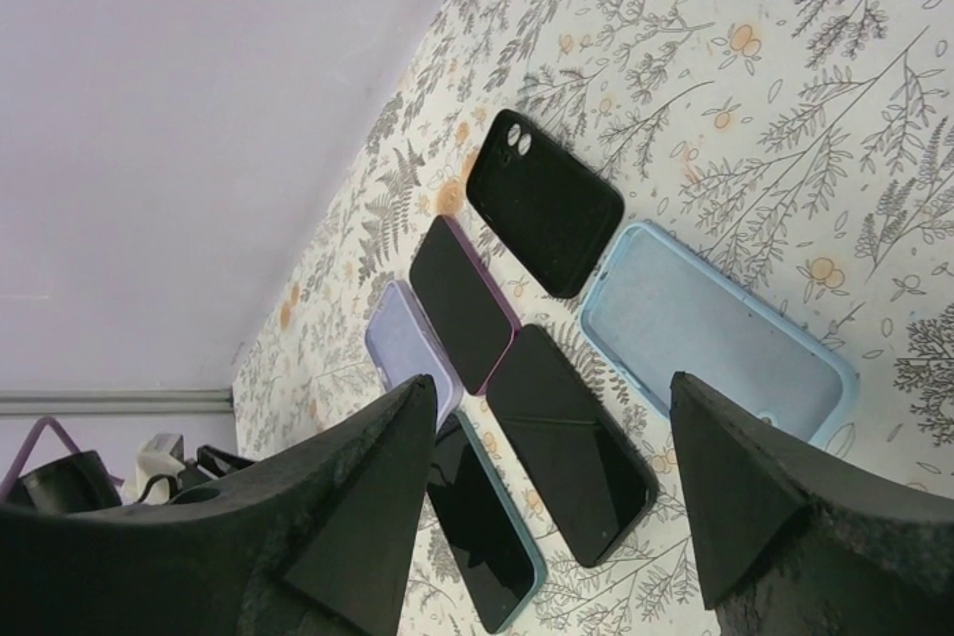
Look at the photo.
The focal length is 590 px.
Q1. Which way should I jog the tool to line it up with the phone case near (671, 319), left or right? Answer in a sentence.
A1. To reach the phone case near (671, 319), the hand has to go right.

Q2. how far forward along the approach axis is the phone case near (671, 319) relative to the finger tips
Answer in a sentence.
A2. To be level with the phone case near (671, 319), the gripper must still advance 0.116 m.

